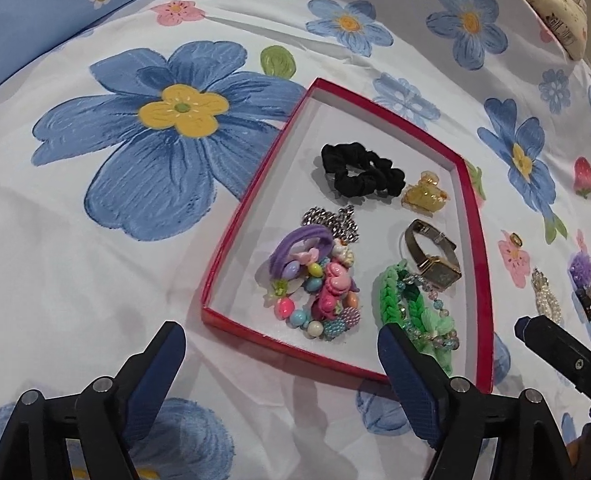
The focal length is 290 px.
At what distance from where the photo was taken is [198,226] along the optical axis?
7.06 inches

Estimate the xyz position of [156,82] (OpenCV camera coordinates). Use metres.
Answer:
(-0.139, -0.162, 0.236)

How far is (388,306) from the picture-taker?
184 millimetres

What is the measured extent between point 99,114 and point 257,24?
26.8 cm

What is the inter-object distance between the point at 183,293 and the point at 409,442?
0.556 feet

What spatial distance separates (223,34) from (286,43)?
88mm

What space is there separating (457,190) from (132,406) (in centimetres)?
36.3

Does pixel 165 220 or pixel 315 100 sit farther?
pixel 315 100

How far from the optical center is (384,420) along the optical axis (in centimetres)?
14.4

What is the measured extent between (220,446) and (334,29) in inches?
19.53

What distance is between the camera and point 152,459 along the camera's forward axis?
3.03 inches

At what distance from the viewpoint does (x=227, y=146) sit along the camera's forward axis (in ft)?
0.735

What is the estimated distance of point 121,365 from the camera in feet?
0.374

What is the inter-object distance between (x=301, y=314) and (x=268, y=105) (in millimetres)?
209

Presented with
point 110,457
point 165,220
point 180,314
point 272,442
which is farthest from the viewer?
point 165,220

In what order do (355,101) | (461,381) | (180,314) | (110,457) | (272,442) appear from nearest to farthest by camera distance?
(110,457), (461,381), (272,442), (180,314), (355,101)

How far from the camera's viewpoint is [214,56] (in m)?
0.282

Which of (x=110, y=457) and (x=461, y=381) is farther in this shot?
(x=461, y=381)

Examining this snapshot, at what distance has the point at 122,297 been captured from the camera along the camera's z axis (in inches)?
5.30

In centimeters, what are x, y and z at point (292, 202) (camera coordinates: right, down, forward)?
(-0.2, -2.8, 21.7)

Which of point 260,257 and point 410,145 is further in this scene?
point 410,145

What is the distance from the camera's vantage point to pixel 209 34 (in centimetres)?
29.6

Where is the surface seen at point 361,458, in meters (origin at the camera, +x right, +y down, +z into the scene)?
(0.039, 0.121, 0.123)
